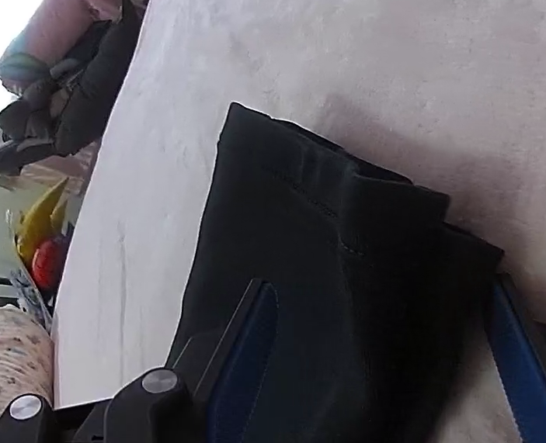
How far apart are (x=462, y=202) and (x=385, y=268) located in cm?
3.0

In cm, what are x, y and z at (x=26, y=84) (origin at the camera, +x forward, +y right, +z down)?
(143.1, -85.9, -42.1)

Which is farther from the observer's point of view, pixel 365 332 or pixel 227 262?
pixel 227 262

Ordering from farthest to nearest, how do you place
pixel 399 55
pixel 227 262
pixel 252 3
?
pixel 252 3, pixel 227 262, pixel 399 55

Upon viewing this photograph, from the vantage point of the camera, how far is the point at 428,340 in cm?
11.9

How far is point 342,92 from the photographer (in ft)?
0.650

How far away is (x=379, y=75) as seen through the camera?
176 mm

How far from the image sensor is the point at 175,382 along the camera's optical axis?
0.081 meters

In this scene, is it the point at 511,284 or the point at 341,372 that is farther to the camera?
the point at 341,372

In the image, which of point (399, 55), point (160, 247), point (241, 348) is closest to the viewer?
point (241, 348)

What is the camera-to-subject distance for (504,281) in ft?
0.333

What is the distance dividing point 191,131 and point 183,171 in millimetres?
35

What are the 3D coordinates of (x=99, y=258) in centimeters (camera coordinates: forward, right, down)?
(72.3, -27.7, 6.3)

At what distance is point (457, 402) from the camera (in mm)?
113

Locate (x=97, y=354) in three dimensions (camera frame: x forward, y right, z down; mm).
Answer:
(598, -240, 180)

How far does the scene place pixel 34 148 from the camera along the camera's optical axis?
1.497 m

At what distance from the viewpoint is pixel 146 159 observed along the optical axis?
558 mm

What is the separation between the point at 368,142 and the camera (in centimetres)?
17.3

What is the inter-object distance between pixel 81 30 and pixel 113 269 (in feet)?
4.046

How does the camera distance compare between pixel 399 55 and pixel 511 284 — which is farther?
pixel 399 55

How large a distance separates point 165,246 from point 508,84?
12.40 inches

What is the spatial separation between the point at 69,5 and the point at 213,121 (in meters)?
1.434

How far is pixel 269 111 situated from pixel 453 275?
0.572 ft
